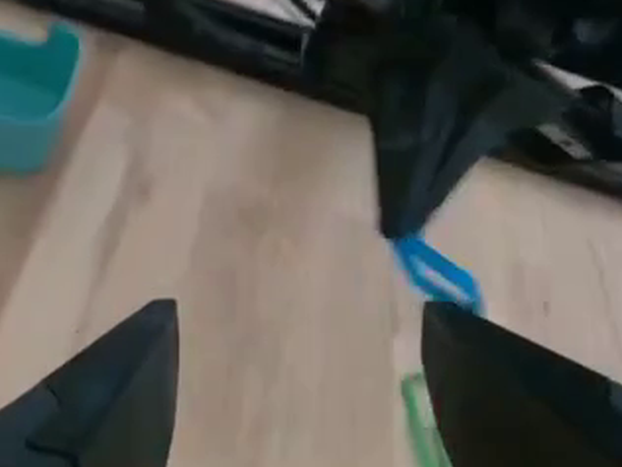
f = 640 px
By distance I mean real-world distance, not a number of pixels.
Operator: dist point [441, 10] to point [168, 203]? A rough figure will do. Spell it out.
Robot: twenty-five centimetres
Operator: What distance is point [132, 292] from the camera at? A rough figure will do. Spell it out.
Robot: thirty-seven centimetres
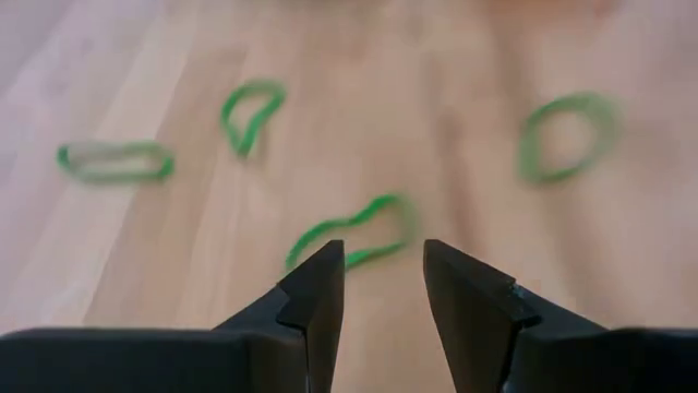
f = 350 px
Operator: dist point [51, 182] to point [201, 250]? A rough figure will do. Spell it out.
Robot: twelve centimetres
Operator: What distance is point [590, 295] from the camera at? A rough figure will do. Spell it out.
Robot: sixteen centimetres
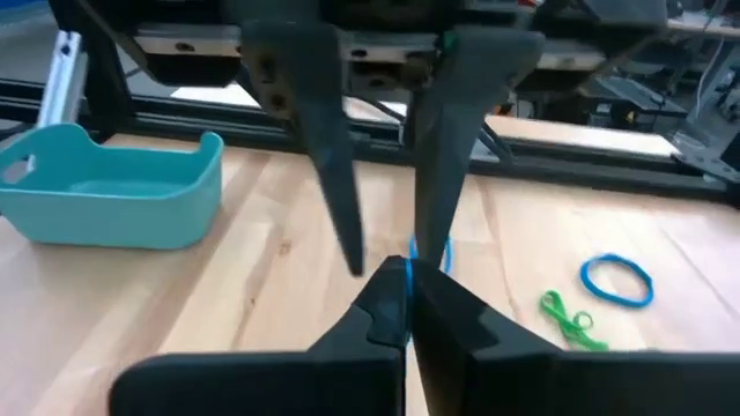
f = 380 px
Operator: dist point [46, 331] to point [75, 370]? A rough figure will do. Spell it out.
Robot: four centimetres
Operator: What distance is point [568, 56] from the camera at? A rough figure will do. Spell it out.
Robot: fourteen centimetres
